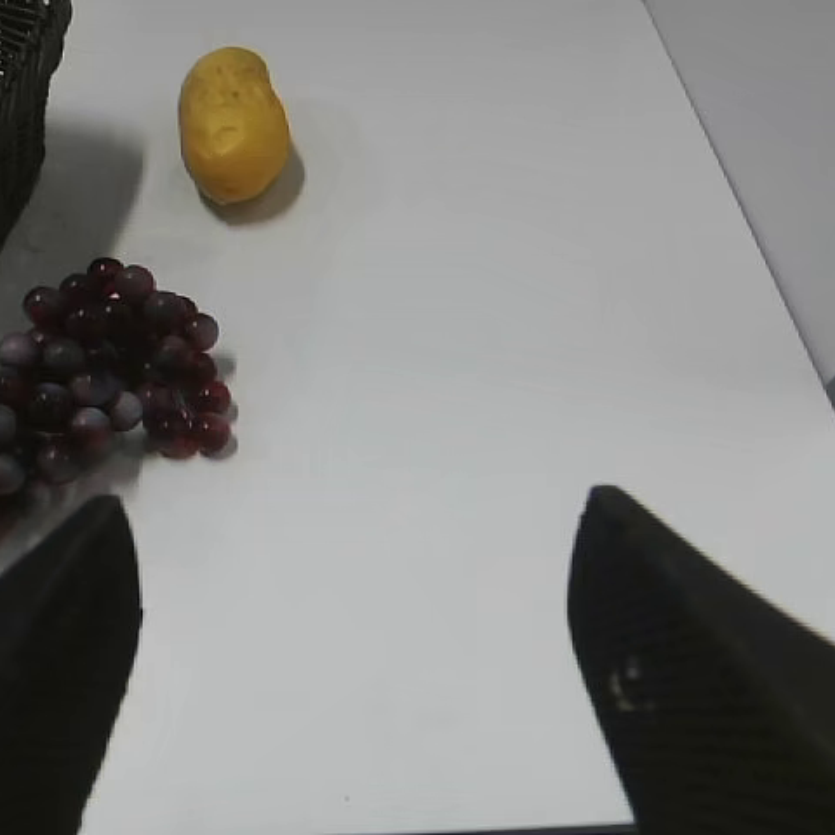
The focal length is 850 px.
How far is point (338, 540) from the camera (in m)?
0.334
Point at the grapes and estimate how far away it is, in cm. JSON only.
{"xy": [18, 409], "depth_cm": 31.1}
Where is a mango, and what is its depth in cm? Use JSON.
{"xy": [232, 124], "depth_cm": 43.8}
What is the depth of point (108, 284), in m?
0.357
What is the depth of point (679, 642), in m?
0.087
